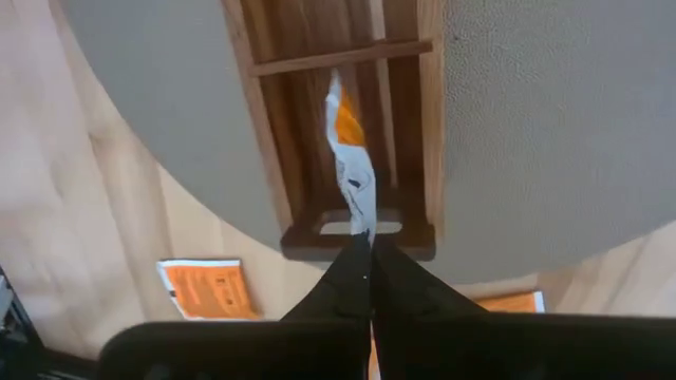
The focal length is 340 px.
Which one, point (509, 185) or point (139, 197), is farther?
point (139, 197)

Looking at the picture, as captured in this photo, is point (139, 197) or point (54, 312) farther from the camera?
point (54, 312)

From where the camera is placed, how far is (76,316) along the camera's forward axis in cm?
34.3

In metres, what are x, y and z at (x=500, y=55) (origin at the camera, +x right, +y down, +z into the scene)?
(0.076, -0.063, 0.157)

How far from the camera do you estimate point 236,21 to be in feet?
0.419

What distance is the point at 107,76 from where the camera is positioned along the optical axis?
0.205 metres

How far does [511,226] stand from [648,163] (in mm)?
69

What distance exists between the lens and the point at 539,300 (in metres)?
0.217

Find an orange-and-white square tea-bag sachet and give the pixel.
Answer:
[349, 158]

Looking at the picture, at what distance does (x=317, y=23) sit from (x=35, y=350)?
1.532 ft

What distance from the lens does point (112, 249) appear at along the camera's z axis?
0.282 metres

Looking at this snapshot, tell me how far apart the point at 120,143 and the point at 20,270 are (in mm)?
216

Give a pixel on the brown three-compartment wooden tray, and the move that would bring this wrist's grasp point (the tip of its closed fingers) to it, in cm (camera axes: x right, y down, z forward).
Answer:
(264,148), offset (-4.2, -3.8, 4.1)

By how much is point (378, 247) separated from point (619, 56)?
5.71 inches

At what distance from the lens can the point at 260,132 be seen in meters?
0.146

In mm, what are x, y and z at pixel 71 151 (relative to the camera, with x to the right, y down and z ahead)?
(-187, -29, 240)

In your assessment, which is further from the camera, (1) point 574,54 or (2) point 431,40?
(1) point 574,54

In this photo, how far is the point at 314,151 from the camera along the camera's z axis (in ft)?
0.600

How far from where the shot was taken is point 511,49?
6.11 inches
